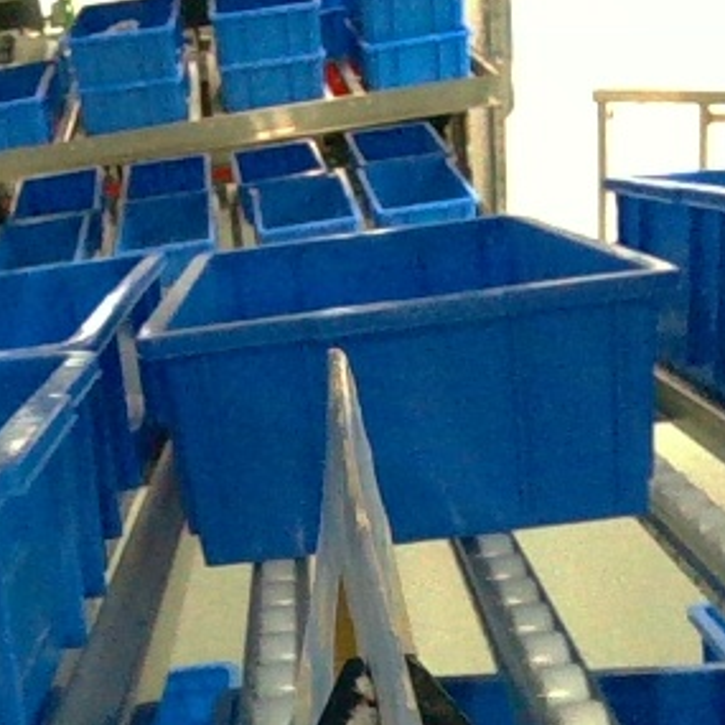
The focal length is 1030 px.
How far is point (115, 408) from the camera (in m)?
0.713
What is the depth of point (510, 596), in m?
0.642
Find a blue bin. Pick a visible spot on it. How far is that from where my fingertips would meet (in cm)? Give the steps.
Where the fingertips would meet: at (375, 695), depth ≈ 10.0 cm
Blue bin: at (497, 334), depth ≈ 66.8 cm
Forward = object depth − fingertip depth = 66.8 − 10.0 = 56.8 cm
Right of the fingertips ≈ 12.8 cm
Down from the fingertips ≈ -10.7 cm
Total distance = √(forward² + right² + down²) = √(56.8² + 12.8² + (-10.7)²) = 59.2 cm
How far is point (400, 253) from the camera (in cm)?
102.9
